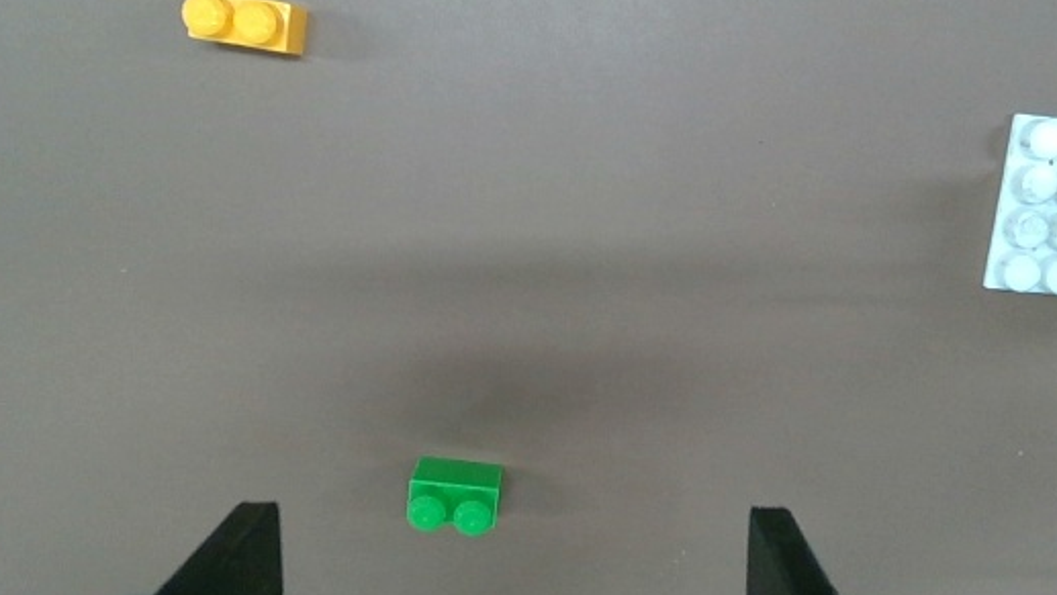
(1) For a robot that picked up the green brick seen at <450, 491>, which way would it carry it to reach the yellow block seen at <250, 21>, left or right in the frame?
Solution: left
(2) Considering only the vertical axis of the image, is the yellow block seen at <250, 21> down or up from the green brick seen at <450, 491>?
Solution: up
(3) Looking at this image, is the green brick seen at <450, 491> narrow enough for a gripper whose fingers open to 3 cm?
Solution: no
